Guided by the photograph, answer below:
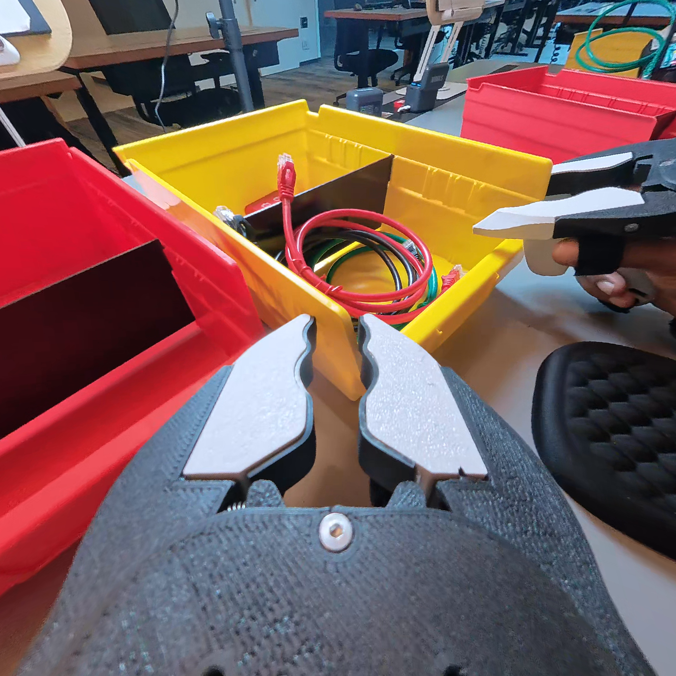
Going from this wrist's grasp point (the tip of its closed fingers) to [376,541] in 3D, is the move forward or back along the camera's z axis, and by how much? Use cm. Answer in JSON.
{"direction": "back", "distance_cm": 9.6}

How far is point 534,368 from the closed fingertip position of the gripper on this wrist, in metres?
0.167

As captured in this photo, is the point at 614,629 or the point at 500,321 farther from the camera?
the point at 500,321

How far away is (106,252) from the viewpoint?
0.308m

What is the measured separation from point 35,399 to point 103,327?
0.204 feet

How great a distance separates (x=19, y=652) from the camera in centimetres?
12.8

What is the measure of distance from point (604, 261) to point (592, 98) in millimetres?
537

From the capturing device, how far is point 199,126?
26.8cm

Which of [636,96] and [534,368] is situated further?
[636,96]

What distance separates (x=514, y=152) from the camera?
213mm

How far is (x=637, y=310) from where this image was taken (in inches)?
9.72

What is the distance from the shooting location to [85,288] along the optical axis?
17.2cm

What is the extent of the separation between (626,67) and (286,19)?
5837mm

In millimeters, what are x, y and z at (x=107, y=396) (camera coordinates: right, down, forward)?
(-165, 42, 203)

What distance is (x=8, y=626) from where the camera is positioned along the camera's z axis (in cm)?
13.3

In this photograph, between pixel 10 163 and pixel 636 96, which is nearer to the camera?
pixel 10 163

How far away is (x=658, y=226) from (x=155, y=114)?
247.6cm

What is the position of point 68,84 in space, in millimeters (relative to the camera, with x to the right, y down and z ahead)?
(-998, -937, 1049)

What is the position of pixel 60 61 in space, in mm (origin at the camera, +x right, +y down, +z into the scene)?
(-276, -274, 282)

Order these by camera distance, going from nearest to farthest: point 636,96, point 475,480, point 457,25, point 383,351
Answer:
point 475,480
point 383,351
point 636,96
point 457,25

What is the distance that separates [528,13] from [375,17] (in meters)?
3.816

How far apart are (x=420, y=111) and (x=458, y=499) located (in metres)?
0.914

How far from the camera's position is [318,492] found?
0.166 metres

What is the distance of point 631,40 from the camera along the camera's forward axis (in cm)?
66.5

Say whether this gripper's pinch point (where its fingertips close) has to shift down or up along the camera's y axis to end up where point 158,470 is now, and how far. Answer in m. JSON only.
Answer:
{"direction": "down", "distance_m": 0.039}

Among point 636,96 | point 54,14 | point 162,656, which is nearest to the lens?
point 162,656

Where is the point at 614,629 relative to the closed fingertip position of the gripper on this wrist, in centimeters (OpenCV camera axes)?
(4.2, 5.3, -10.1)
